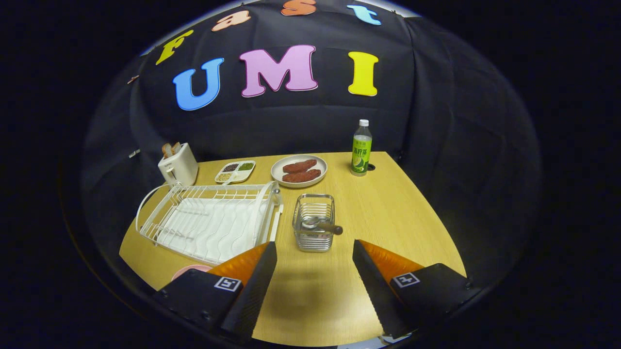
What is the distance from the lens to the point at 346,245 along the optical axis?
0.981 feet

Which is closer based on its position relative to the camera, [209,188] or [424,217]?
[424,217]

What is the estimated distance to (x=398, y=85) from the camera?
594mm

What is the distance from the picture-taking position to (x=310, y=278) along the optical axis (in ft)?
0.782

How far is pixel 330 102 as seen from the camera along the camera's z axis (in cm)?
64.1

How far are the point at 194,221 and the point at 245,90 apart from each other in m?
0.636

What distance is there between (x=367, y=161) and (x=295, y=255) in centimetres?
38.0

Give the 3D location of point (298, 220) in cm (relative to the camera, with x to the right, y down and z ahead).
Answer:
(-3.1, 8.4, 28.5)

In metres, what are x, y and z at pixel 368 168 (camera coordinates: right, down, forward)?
(0.195, -0.049, 0.552)

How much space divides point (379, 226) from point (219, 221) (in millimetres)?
402

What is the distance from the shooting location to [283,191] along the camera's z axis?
0.474 meters

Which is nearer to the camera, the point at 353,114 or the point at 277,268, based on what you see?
the point at 277,268

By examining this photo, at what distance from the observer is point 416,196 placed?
411mm

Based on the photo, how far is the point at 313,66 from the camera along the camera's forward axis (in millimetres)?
522

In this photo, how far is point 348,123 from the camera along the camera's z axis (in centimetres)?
71.4

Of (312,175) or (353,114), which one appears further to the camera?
(353,114)

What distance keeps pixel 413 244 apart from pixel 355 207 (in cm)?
18.5
